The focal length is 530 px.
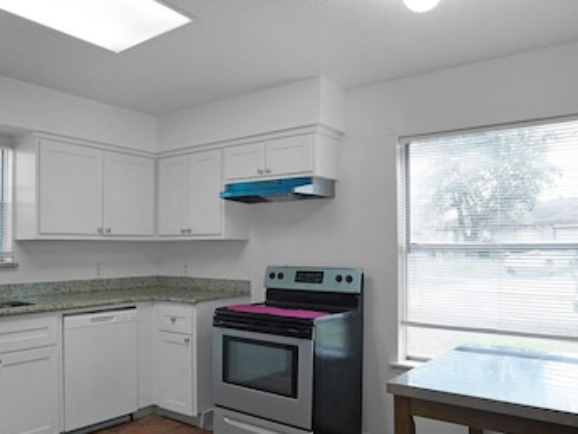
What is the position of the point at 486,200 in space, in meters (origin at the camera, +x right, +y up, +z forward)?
(1.16, 0.09, 3.37)

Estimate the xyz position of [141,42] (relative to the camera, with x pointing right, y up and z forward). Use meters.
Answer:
(-0.82, 0.96, 2.93)

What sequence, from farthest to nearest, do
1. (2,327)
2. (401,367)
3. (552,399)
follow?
(401,367)
(2,327)
(552,399)

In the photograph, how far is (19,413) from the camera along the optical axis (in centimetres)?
298

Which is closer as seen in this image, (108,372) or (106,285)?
(108,372)

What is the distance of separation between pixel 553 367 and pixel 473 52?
5.88 feet

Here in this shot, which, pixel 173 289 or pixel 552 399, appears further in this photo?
pixel 173 289

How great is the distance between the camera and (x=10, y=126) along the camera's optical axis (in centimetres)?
344

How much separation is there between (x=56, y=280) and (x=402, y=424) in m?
2.90

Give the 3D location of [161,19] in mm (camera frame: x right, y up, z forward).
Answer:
(-660, 1001, 2730)

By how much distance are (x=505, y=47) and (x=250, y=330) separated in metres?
2.19

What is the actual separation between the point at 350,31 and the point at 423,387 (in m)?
1.83

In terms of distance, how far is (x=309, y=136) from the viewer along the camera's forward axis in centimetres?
363

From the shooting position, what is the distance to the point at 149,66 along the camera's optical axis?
3.31 meters

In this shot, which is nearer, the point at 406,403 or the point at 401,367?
the point at 406,403

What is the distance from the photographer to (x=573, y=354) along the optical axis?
9.49ft

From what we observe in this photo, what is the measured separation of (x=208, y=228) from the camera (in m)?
4.14

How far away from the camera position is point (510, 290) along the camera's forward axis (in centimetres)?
325

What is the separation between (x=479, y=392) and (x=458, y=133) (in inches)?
73.3

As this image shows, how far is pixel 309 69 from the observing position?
348 centimetres

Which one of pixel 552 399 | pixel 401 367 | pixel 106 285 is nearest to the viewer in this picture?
pixel 552 399

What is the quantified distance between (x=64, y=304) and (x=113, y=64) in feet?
5.13

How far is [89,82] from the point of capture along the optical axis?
358 cm
